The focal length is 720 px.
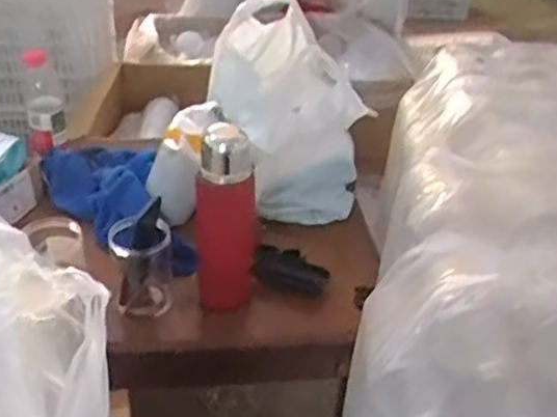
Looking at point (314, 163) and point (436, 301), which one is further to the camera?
point (314, 163)

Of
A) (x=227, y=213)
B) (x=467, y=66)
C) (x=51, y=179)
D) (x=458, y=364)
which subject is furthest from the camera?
(x=51, y=179)

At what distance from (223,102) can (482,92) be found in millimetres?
477

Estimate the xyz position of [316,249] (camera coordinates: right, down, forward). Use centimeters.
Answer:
(5.9, 6.5, 113.1)

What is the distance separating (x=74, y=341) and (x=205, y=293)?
18.82 inches

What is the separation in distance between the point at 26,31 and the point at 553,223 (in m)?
1.439

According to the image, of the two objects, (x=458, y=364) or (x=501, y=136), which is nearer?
(x=458, y=364)

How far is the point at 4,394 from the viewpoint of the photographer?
56.0cm

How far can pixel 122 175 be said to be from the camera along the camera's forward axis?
114.2 centimetres

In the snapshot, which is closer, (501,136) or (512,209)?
(512,209)

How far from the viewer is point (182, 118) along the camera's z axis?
118.1 centimetres

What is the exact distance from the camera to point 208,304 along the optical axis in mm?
1051

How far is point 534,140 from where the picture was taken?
34.48 inches

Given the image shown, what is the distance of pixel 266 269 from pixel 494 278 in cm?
47.9

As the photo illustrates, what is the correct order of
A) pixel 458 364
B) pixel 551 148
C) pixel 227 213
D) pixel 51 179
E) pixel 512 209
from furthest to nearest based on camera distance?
pixel 51 179, pixel 227 213, pixel 551 148, pixel 512 209, pixel 458 364

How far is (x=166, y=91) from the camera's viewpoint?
70.97 inches

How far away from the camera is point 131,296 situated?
3.356ft

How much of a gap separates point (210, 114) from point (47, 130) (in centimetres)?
29.3

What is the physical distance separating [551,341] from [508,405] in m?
0.079

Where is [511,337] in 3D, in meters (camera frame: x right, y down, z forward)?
(0.206, 0.114, 0.643)

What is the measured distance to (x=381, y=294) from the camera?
29.26 inches

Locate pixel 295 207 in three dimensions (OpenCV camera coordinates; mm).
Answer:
(29, -1, 1207)

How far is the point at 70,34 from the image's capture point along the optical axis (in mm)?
1717
